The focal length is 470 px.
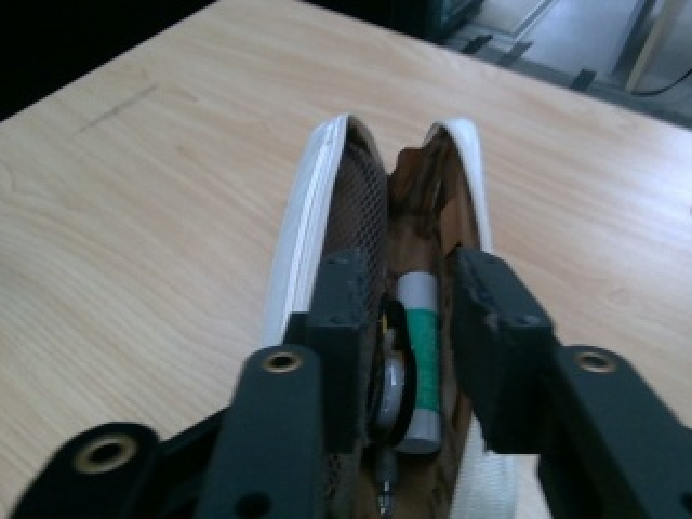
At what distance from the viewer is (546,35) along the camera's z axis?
1.64 m

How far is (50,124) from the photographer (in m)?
0.43

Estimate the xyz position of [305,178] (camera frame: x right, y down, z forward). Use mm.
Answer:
(-18, -37, 215)

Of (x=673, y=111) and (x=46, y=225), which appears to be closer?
(x=46, y=225)

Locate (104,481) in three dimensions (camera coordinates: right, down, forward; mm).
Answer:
(-27, 25, 53)

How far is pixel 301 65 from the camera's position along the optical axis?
45.8 centimetres

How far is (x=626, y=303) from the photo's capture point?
0.28 m

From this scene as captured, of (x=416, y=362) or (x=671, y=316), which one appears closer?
(x=416, y=362)

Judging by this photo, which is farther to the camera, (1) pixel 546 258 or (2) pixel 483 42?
(2) pixel 483 42

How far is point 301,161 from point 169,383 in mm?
148

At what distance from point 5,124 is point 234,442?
1.633ft

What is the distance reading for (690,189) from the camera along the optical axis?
0.33m

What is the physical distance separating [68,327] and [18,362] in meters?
0.03

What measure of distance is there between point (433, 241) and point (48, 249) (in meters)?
0.27

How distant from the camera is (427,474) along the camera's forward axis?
0.23 meters

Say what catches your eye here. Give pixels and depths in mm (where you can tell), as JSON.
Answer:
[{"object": "green band", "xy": [418, 347]}, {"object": "case", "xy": [305, 217], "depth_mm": 194}]

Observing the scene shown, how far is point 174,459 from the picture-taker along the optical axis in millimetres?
62

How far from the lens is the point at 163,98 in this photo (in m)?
0.44
